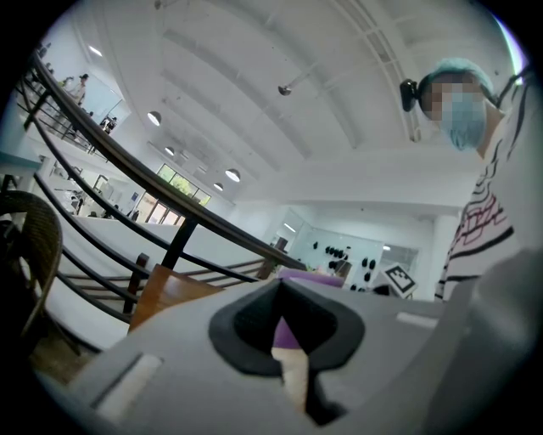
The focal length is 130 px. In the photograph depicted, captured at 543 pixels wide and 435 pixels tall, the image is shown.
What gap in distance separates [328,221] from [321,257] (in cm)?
136.2

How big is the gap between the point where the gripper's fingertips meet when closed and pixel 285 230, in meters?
4.435

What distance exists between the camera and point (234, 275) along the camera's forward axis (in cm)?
73.9

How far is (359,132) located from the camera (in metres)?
2.457

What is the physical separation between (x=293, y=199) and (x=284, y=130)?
2070 mm

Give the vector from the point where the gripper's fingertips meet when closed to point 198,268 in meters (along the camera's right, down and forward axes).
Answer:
(-1.085, 0.660, 1.467)

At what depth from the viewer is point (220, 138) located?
418.5 centimetres

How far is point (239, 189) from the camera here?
228.86 inches

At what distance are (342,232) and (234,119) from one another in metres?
5.220

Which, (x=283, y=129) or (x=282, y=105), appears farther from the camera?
(x=283, y=129)

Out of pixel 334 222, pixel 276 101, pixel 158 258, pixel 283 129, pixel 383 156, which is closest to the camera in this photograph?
pixel 158 258

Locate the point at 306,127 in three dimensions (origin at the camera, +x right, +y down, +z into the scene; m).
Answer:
(0.867, -2.434, 3.019)

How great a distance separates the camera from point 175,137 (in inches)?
164.04

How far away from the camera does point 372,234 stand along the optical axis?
3474mm

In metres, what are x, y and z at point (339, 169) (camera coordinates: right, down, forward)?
(1.523, -1.123, 2.717)

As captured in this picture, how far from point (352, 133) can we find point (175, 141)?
21.882 ft

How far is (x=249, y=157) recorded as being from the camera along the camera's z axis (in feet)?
15.010

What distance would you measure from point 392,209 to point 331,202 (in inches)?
45.68

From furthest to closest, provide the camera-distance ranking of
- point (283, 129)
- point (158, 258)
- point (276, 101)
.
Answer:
point (283, 129) → point (276, 101) → point (158, 258)

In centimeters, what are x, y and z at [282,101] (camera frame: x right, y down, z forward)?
(20.7, -294.1, 259.6)

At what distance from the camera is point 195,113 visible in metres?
3.355

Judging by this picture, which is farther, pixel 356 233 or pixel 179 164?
pixel 179 164

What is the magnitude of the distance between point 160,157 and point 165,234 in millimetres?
5737

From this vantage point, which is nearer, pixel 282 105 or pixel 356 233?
pixel 282 105

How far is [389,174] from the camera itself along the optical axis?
5.946 ft

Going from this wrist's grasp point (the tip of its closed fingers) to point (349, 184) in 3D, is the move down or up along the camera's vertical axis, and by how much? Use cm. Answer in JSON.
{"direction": "up", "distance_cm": 71.0}

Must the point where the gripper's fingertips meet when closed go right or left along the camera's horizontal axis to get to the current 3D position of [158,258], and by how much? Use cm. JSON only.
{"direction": "left", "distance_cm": 154.1}
